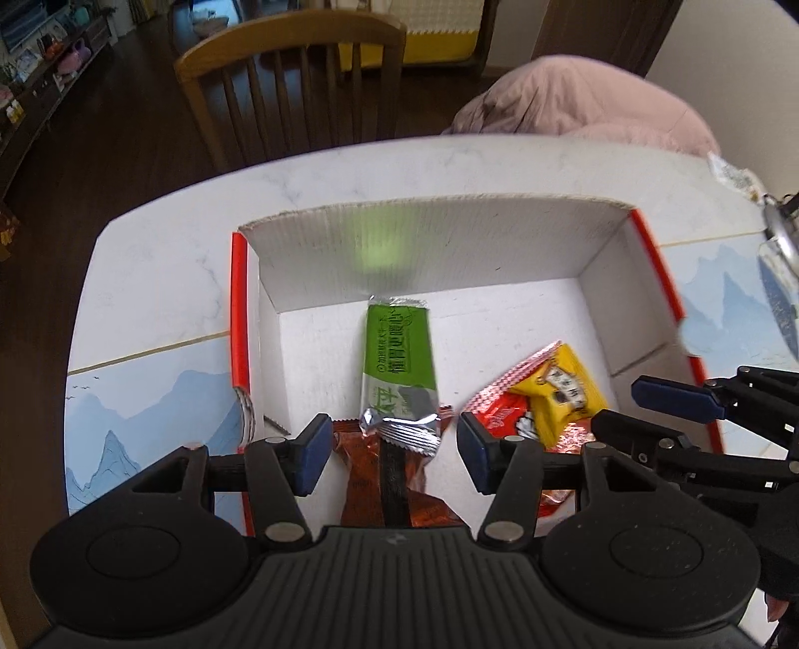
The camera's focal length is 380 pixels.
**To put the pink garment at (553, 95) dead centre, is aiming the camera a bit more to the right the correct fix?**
yes

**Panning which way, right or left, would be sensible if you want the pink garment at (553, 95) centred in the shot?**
right

